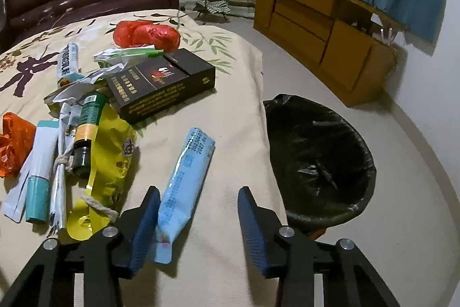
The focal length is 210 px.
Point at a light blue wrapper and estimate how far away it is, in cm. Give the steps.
Position in the image: (187, 178)
Opposite edges: (165, 190), (195, 202)
Span in pixels = sqrt((195 - 165)^2 + (202 - 190)^2) = 32 px
Real span: about 1.8 cm
Distance = focal length * real span / span in pixels = 210 * 1.8 / 32 = 11.8 cm
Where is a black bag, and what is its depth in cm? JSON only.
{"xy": [324, 170], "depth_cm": 35.3}
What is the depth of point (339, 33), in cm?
96.9
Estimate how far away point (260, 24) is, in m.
1.768
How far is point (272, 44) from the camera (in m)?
1.655
